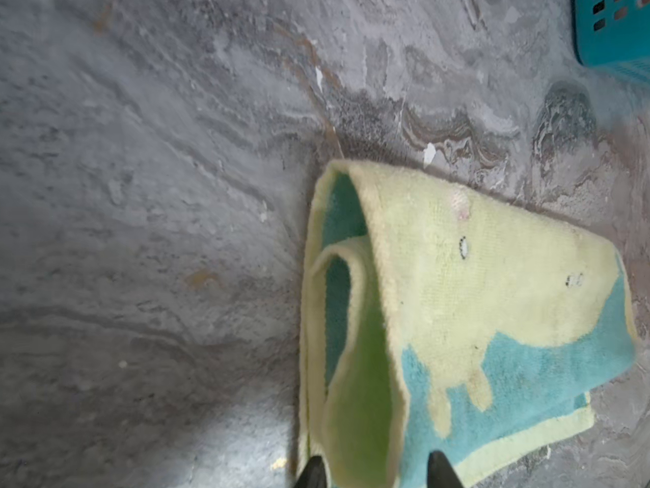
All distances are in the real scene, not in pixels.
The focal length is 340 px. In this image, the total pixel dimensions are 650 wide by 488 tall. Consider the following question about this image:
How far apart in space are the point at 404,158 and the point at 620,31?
199mm

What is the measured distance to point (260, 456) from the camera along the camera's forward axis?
0.386ft

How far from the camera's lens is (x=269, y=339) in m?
0.121

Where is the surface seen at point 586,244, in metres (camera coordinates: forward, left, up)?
(0.210, -0.178, 0.000)

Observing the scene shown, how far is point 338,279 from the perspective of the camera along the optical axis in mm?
126

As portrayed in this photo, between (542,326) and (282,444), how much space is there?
0.155 metres

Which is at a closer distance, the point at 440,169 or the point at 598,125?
the point at 440,169

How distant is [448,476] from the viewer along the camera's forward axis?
0.074 meters

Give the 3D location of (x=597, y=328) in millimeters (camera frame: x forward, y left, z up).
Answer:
(215, -196, -56)

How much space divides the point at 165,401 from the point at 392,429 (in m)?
0.068

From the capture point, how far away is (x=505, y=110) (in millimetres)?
199

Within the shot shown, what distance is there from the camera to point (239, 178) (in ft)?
0.390

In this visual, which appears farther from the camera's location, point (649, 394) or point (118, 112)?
point (649, 394)

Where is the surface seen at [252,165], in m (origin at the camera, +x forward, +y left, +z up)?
(0.121, 0.023, 0.024)

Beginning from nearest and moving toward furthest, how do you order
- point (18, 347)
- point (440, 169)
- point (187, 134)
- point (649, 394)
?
point (18, 347)
point (187, 134)
point (440, 169)
point (649, 394)

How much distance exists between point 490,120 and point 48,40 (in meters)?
0.187

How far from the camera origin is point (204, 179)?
0.373ft

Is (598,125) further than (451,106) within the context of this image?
Yes

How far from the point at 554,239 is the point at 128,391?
0.213 m

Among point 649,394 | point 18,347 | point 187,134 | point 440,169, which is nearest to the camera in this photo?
point 18,347

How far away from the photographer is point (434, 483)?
0.073m

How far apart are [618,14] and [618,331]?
21.0cm

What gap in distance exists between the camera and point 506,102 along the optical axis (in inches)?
7.85
